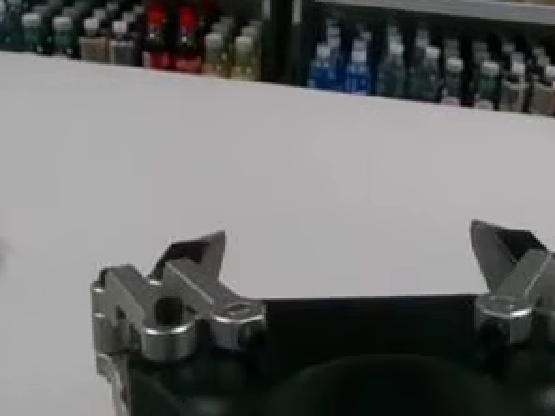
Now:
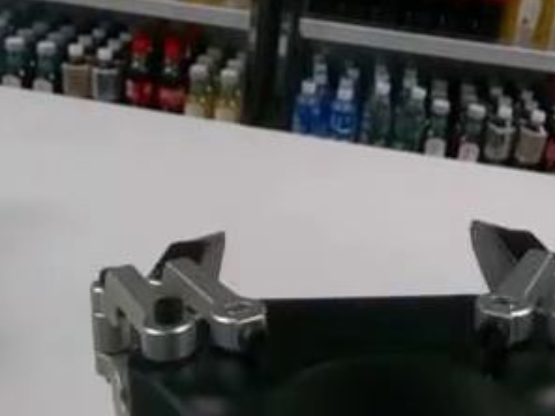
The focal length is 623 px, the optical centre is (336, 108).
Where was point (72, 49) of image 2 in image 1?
[88, 23]
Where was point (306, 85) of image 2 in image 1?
[320, 49]
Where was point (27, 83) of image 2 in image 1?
[45, 58]
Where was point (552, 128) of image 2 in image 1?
out of view
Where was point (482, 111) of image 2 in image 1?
[496, 68]
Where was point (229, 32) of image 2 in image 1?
[243, 0]
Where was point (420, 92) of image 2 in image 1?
[434, 52]
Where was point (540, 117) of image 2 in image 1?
[553, 71]
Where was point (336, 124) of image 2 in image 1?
[351, 87]
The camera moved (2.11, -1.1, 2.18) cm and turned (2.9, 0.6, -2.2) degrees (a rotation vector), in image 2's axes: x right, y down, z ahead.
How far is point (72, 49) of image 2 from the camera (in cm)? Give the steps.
Same point in image 1: (88, 23)
Lens distortion: small
Without the rotation = (88, 23) rotated by (-2.9, -0.6, 2.2) degrees = (85, 45)
Disparity in x = 85 − 72 = 13 px
Pixels from centre = 85 − 336 = -251 px
Depth = (focal length × move right − pixels from centre × move ahead) / disparity = (623 × 2.11 − (-251) × 2.18) / 13 = (1314.53 − (-547.18)) / 13 = 1861.71 / 13 = 143.2 cm
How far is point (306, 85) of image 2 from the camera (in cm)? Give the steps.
Same point in image 1: (320, 49)
Lens distortion: small
Without the rotation = (320, 49) rotated by (-2.9, -0.6, 2.2) degrees = (315, 80)
Disparity in x = 315 − 306 = 9 px, too small to triangulate
Estimated depth ≈ 139.9 cm
